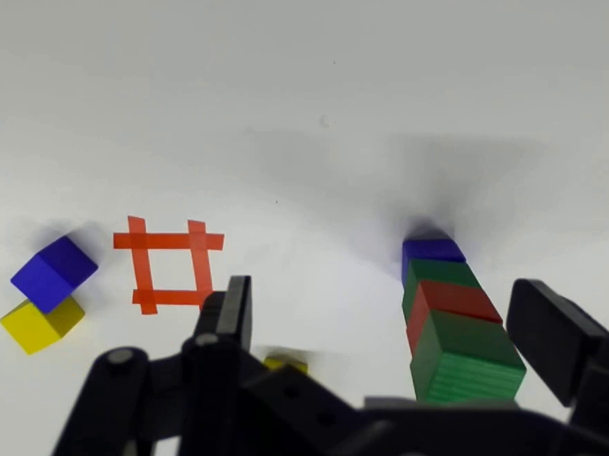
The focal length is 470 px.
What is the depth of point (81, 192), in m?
0.482
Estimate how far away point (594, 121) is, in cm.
40.6
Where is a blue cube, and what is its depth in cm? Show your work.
Pixel: (61, 266)
Edges: (35, 255), (72, 291)
Apparent size = sqrt((72 - 35)^2 + (291 - 255)^2) = 52 px
True size ≈ 4.9 cm
Distance = focal length * true size / apparent size = 470 * 4.9 / 52 = 44.3 cm
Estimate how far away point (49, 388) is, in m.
0.579
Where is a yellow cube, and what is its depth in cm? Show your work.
Pixel: (36, 328)
Edges: (30, 301), (59, 339)
Apparent size = sqrt((59 - 30)^2 + (339 - 301)^2) = 48 px
True size ≈ 4.8 cm
Distance = focal length * true size / apparent size = 470 * 4.8 / 48 = 47.0 cm
